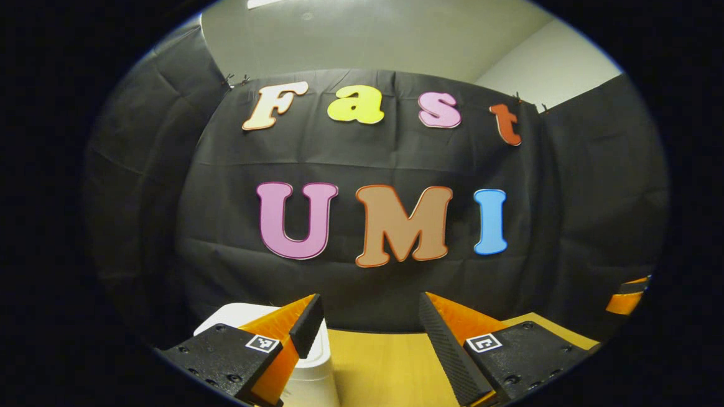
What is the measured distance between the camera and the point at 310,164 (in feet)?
2.21

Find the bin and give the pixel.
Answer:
(311, 378)

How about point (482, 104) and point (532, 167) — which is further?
point (482, 104)

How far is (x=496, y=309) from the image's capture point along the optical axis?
0.57m

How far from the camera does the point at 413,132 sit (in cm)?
69.3

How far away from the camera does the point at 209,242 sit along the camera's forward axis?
61.9 cm

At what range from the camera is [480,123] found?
2.142 ft

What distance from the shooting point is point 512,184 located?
0.61m

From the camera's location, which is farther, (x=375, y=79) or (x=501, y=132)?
(x=375, y=79)

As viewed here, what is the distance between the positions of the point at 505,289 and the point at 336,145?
0.94 metres

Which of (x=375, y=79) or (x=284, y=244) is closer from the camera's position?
(x=284, y=244)

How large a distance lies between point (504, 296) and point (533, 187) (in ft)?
1.75

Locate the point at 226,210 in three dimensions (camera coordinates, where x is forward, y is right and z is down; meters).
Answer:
(0.646, -0.536, 0.034)

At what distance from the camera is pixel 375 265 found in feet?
2.07

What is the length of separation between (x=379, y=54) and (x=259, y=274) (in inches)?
80.66

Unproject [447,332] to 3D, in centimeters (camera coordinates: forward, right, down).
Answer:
(7.6, 4.4, 7.9)

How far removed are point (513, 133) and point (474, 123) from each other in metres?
0.21

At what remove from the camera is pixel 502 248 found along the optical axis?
0.60m
